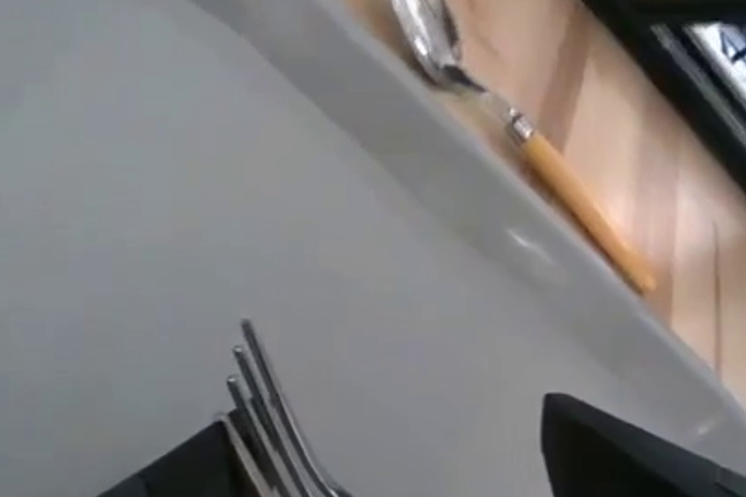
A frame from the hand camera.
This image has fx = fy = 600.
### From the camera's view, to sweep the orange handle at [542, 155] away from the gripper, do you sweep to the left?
no

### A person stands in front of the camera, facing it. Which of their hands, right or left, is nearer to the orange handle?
left

